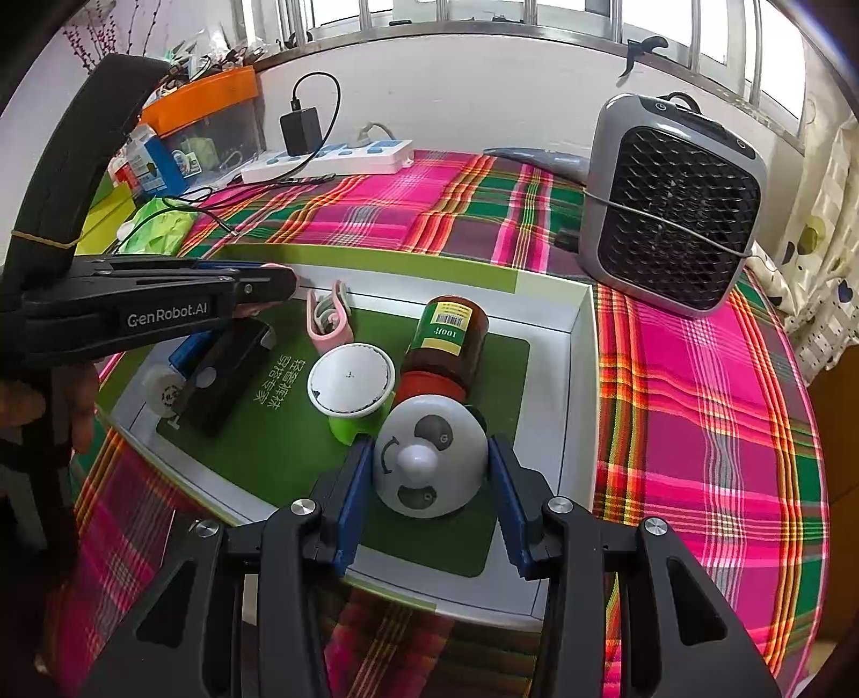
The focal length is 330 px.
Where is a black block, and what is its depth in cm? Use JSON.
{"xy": [226, 376], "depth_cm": 13.6}
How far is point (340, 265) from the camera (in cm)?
18.1
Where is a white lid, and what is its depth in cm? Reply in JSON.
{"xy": [352, 384], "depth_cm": 11.8}
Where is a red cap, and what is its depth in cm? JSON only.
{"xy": [431, 386], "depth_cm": 12.1}
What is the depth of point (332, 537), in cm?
7.0
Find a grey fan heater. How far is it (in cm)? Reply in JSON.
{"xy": [677, 215], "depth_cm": 13.0}
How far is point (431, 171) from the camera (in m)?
0.34
